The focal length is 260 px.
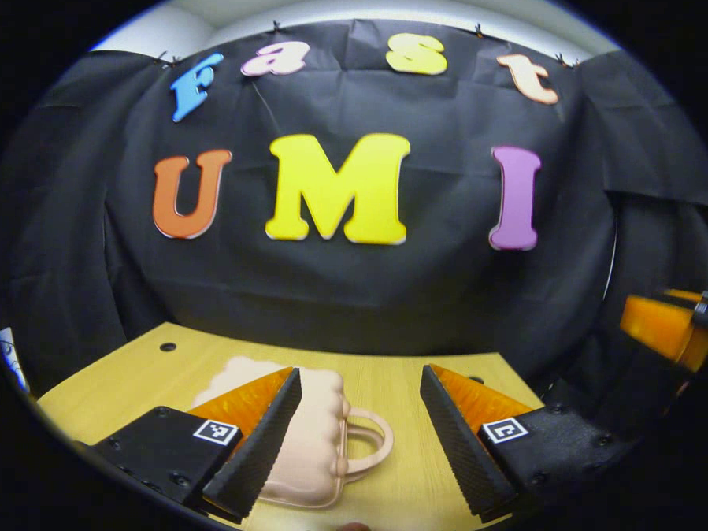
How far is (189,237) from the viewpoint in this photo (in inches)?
20.71

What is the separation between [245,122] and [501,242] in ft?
2.20

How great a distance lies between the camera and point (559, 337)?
51.0 cm

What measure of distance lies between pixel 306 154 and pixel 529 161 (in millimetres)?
517

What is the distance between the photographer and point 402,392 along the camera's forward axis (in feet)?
1.45

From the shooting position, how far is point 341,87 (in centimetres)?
43.5

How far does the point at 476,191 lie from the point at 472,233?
10.5cm

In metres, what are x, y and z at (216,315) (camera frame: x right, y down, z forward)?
(-0.356, 0.146, 0.561)

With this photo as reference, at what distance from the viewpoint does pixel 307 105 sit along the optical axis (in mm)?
448

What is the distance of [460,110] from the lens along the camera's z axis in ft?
1.41

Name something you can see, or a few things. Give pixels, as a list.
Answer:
- small pale pink suitcase [320,449]
- wooden table [124,370]

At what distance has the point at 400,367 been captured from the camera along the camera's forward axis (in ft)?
1.73

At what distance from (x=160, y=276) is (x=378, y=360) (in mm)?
645

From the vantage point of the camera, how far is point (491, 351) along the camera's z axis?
544 millimetres

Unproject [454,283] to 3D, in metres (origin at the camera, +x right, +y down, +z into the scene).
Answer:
(0.217, 0.044, 0.506)
